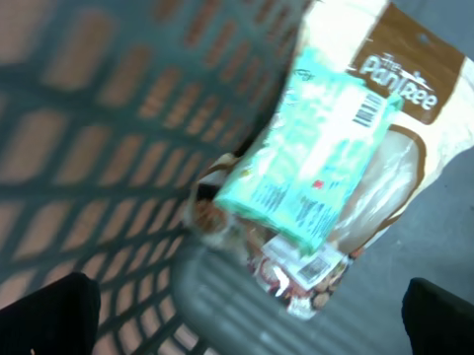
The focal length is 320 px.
Where does the white label at (309, 267) sit laterally compared with the fingertips? (Unit: centimetres)
=> right by 4.6 cm
how far in front of the tool tip is the white label at (309, 267), along the approach
(Unit: centimetres)
=> approximately 11.2 cm
